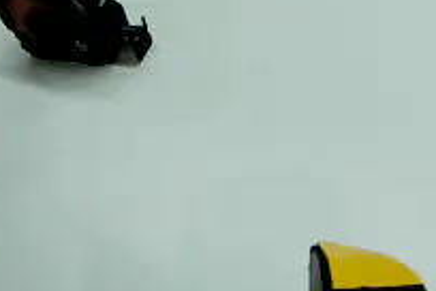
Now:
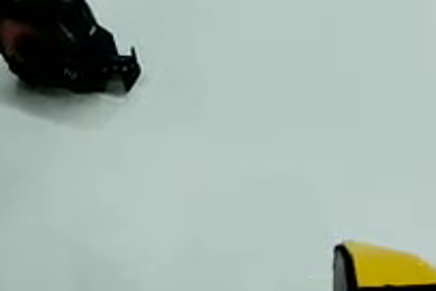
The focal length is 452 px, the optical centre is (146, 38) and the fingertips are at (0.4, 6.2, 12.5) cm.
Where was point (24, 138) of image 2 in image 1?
[37, 118]
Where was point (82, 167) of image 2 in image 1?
[94, 148]
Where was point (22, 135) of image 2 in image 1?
[35, 116]
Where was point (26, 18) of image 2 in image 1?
out of view
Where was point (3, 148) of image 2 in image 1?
[17, 131]
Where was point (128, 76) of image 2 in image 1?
[139, 45]
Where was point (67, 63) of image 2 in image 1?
[78, 35]
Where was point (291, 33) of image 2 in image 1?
[300, 0]
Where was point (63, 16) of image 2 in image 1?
out of view
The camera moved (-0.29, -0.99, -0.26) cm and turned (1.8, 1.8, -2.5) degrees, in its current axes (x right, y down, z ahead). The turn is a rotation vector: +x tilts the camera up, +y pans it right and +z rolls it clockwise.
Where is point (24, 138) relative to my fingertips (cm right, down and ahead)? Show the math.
Match in image 1: (37, 118)
Lens distortion: too large to triangulate
Estimated depth: about 31.3 cm
Right of the camera: about -8.8 cm
Down from the camera: about 7.2 cm
Offset = (right, down, depth) - fingertips = (-8.8, 7.2, 31.3) - (0.4, 6.2, 12.5) = (-9.2, 1.0, 18.8) cm
Would closing now pinch that exact spot? no
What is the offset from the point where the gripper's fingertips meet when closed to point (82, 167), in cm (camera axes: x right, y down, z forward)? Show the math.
Match in image 1: (94, 148)
Lens distortion: too large to triangulate
Estimated depth: about 28.0 cm
Right of the camera: about -4.1 cm
Down from the camera: about 8.3 cm
Offset = (right, down, depth) - fingertips = (-4.1, 8.3, 28.0) - (0.4, 6.2, 12.5) = (-4.5, 2.1, 15.5) cm
Would closing now pinch that exact spot? no
